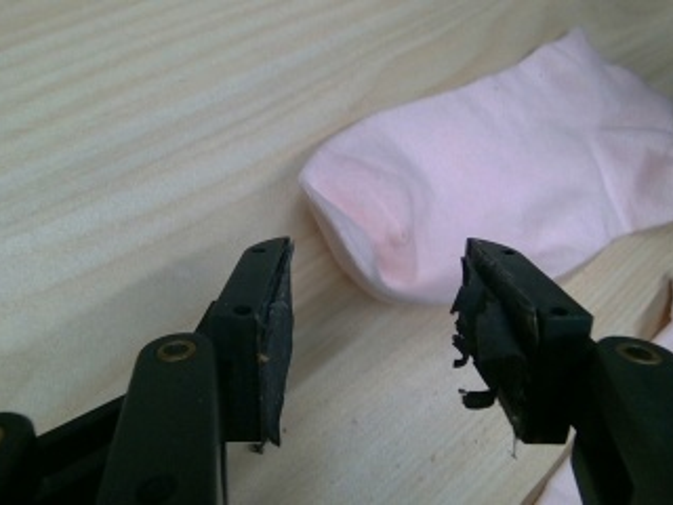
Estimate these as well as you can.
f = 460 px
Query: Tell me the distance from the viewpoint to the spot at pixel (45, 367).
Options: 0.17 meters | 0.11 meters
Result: 0.11 meters
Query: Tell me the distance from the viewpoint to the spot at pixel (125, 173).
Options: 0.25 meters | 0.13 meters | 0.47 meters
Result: 0.13 meters
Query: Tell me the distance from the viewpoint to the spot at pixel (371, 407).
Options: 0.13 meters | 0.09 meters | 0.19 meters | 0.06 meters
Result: 0.13 meters
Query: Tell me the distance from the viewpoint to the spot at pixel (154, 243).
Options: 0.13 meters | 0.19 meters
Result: 0.13 meters
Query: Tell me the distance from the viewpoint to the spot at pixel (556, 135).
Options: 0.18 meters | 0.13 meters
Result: 0.18 meters
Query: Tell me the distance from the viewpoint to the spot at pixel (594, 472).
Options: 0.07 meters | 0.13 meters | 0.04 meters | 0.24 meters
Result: 0.07 meters
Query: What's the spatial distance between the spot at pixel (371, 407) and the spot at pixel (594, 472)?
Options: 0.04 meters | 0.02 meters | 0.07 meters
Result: 0.07 meters
